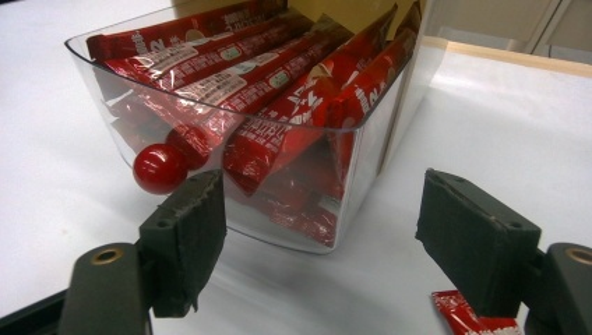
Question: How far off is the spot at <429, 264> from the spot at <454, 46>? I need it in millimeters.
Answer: 282

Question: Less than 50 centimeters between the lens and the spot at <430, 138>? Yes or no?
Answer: Yes

